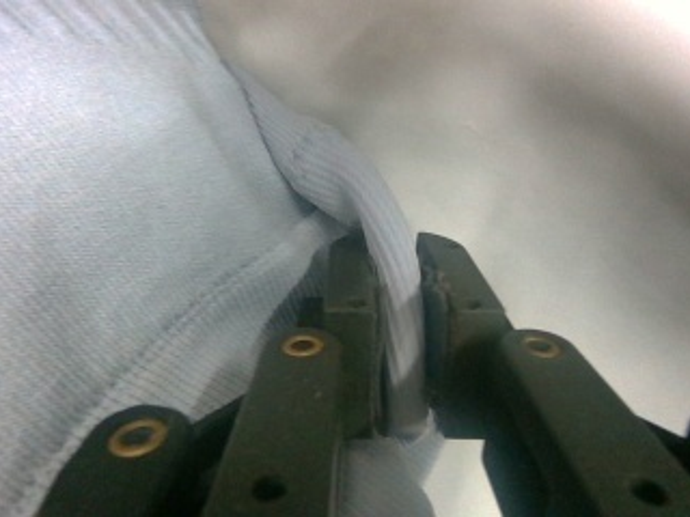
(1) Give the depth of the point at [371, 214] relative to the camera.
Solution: 3.8 inches.
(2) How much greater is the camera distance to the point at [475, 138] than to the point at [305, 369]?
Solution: 3.2 inches.
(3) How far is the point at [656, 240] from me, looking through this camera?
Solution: 5.7 inches.
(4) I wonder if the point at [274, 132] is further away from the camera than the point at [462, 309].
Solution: Yes.
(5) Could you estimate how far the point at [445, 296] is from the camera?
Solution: 3.4 inches.
